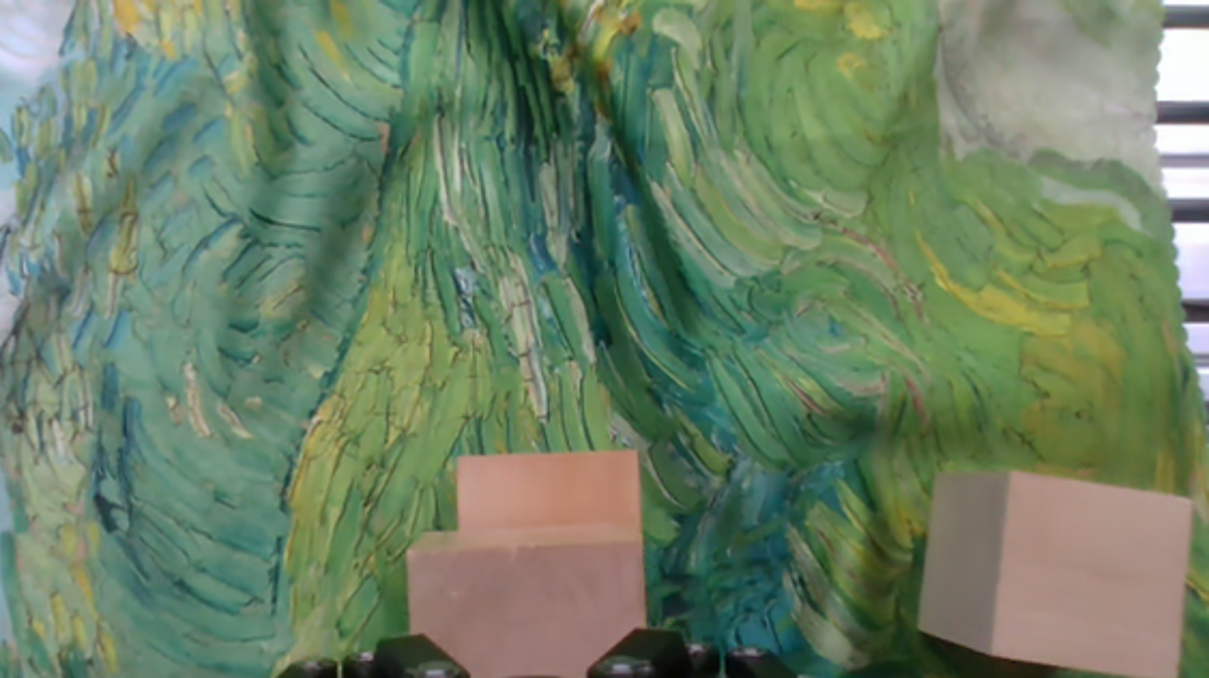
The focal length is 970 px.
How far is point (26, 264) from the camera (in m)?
0.360
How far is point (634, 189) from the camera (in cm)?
36.0
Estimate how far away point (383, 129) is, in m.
0.362
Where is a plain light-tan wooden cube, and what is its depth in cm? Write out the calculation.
Location: (1057, 554)
Edge pixels: (1044, 664), (1070, 482)
Apparent size = √((1070 − 1044)² + (664 − 482)²) = 184 px
True size ≈ 5.8 cm
Distance from the camera = focal length × true size / apparent size = 970 × 5.8 / 184 = 30.6 cm
